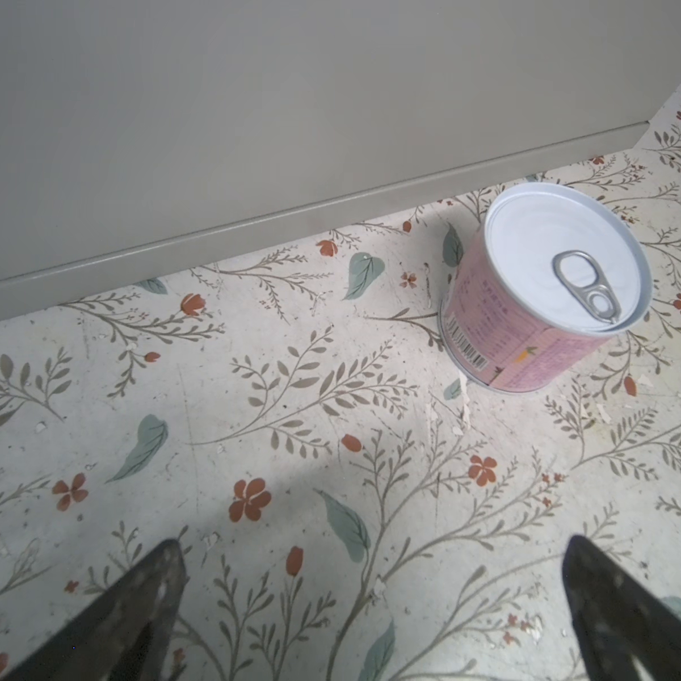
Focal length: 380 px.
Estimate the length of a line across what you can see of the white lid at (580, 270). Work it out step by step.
Physical size ≈ 7.4 cm
Endpoints: (496, 198), (637, 319)
Size in the image = sqrt((637 - 496)^2 + (319 - 198)^2) = 186 px
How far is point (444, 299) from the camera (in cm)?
20.9
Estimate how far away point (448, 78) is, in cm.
17.5
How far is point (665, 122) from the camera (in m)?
0.333
